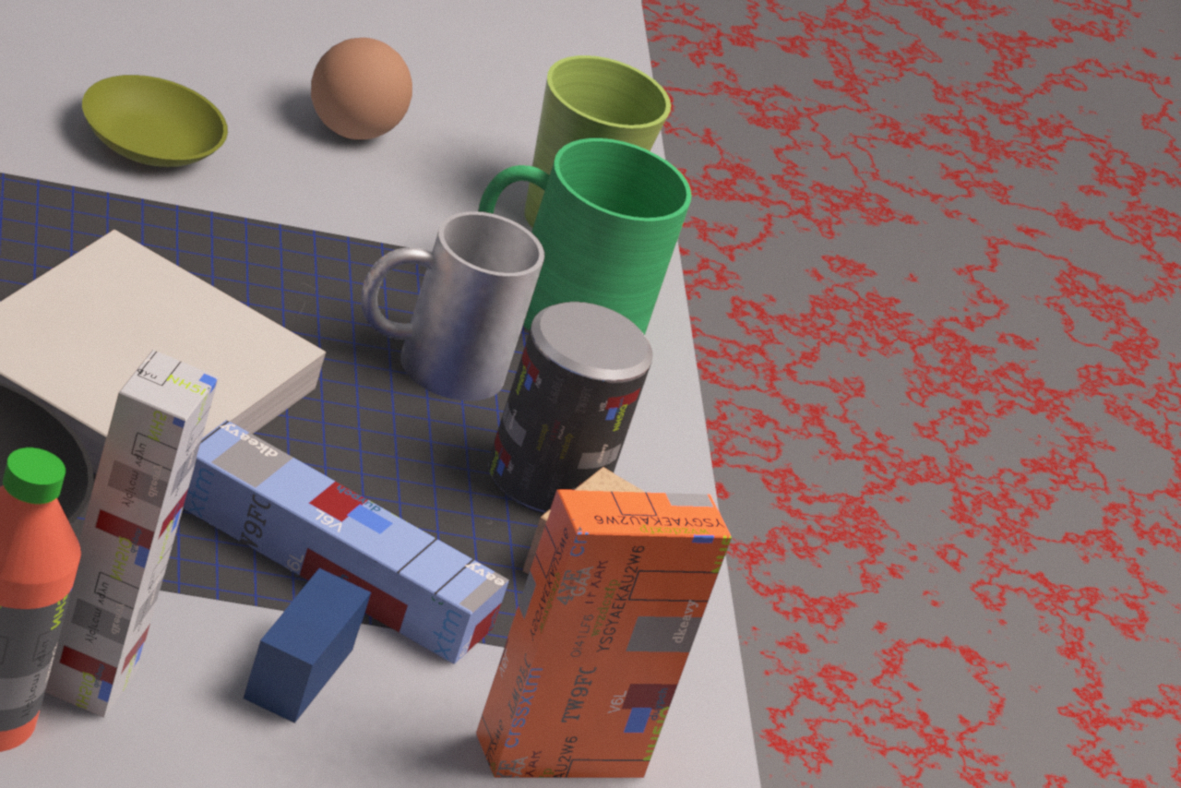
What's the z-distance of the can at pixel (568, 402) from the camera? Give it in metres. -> Approximately 2.67 metres.
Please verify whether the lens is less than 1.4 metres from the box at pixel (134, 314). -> no
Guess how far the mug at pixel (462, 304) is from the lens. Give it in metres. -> Around 2.75 metres.
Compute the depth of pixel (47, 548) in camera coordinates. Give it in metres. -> Maybe 2.35 metres.
